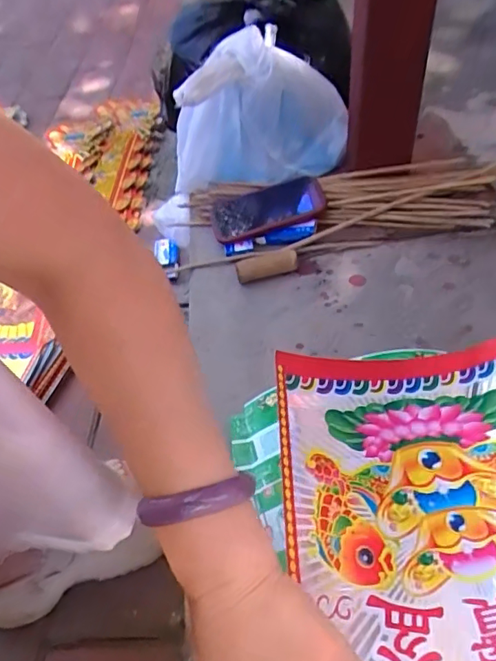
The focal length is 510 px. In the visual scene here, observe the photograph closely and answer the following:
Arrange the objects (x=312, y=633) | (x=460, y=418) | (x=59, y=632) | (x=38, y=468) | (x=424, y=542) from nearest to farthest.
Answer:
(x=312, y=633) → (x=38, y=468) → (x=424, y=542) → (x=460, y=418) → (x=59, y=632)

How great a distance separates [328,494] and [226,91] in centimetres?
53.4

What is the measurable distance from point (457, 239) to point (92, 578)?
606 mm

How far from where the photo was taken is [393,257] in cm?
68.1

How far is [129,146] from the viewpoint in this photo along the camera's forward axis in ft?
3.778

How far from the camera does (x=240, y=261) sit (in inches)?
26.95

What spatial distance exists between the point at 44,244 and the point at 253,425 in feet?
1.002

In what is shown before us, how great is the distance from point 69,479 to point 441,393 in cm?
31.1

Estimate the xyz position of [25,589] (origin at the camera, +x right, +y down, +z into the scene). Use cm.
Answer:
(-21.9, 25.5, 50.4)

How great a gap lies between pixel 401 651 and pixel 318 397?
0.180 meters

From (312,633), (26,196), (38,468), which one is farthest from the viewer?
(38,468)

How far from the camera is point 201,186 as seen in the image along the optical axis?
2.700ft

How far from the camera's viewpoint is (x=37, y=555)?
18.50 inches

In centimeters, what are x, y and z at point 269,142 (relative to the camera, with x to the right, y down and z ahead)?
(3.3, -28.8, 78.5)

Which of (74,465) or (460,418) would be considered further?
(460,418)

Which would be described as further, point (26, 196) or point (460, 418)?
point (460, 418)

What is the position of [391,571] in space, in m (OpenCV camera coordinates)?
(0.099, 0.166, 0.351)

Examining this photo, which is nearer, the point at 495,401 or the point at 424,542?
the point at 424,542

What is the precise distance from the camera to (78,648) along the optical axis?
1.670 feet

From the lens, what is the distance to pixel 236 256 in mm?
708

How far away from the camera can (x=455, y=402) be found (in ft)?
1.441

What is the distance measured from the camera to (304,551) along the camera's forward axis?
0.338 meters

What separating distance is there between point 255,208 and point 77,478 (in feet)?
2.348
